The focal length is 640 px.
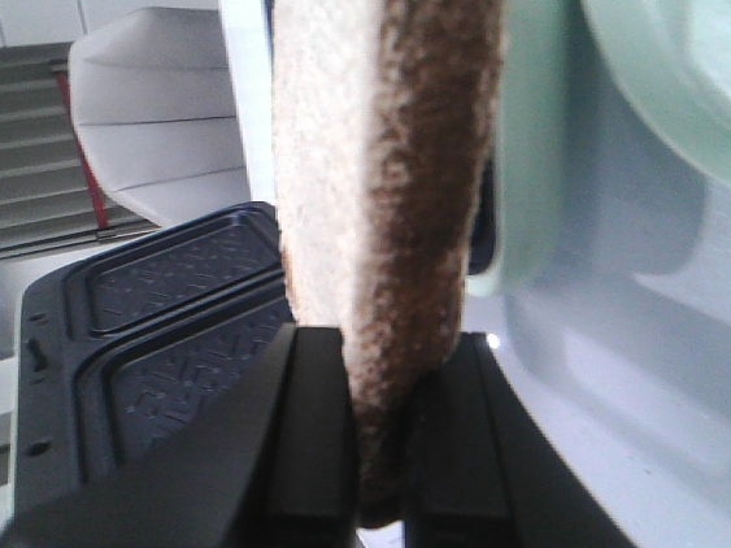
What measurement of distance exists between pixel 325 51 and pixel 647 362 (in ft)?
0.729

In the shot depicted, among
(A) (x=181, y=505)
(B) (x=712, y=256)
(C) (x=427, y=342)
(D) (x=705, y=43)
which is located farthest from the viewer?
(B) (x=712, y=256)

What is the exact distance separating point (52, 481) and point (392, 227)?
9.76 inches

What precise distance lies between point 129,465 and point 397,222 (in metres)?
0.042

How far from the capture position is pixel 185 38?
1287 millimetres

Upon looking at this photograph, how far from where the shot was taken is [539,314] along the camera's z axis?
33.0 centimetres

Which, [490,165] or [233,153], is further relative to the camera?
[233,153]

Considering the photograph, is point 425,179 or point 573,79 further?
point 573,79

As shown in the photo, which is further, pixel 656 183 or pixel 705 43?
pixel 656 183

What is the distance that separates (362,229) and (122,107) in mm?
1447

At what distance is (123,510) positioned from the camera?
0.067 meters

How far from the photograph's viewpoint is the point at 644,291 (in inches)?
10.32

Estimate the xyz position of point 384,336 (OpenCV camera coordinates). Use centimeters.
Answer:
(0.3, 0.9, 9.1)

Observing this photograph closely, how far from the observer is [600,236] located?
10.90 inches

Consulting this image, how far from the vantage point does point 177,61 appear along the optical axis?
4.391 feet

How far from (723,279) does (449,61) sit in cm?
19.9

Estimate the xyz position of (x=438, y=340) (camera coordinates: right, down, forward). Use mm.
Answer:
(11, 10, 93)

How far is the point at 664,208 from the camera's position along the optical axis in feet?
0.796

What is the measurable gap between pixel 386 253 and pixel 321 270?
0.052m

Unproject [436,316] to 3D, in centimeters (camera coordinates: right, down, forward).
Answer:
(1.0, 0.6, 9.0)

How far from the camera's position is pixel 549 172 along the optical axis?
0.793ft

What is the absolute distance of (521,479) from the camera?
0.079 meters

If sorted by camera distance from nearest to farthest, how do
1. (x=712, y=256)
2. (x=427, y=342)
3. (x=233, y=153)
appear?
(x=427, y=342), (x=712, y=256), (x=233, y=153)
